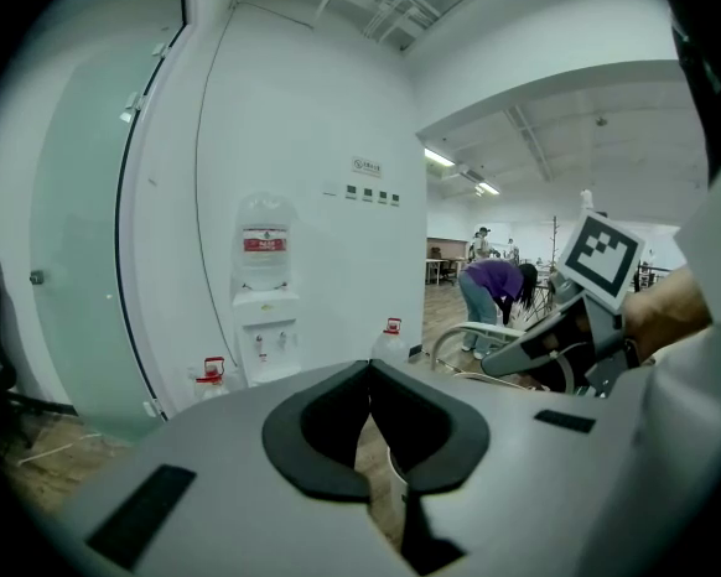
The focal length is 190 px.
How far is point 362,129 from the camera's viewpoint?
1.063 meters

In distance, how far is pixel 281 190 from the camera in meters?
0.916

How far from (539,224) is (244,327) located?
5917 millimetres

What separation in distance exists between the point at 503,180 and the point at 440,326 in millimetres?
4778

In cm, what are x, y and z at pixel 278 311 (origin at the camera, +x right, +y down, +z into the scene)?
(-36.1, 10.3, 78.8)

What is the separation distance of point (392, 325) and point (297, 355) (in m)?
0.701

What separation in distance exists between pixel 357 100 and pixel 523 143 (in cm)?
380.7

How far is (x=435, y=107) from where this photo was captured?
1.087m

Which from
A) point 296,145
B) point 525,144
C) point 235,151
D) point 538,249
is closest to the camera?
point 235,151

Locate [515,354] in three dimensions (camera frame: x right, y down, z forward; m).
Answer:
(0.140, 0.063, 0.136)

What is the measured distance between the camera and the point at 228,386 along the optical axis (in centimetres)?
73.7

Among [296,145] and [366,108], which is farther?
[366,108]

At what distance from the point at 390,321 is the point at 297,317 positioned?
29.19 inches

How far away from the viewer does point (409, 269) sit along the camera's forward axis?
1515mm

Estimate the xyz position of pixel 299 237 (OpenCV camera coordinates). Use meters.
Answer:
(-0.355, -0.293, 1.025)

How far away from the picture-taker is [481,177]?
11.306 feet

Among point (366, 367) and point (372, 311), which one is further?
point (372, 311)

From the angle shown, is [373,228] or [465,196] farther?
[465,196]

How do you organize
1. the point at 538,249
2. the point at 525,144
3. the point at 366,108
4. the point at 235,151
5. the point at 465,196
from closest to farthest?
the point at 235,151
the point at 366,108
the point at 525,144
the point at 538,249
the point at 465,196

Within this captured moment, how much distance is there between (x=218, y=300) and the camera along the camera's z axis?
2.814 feet

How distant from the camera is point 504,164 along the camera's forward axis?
10.581ft

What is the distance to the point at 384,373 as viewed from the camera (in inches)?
3.64

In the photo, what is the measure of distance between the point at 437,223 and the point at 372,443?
447.9cm
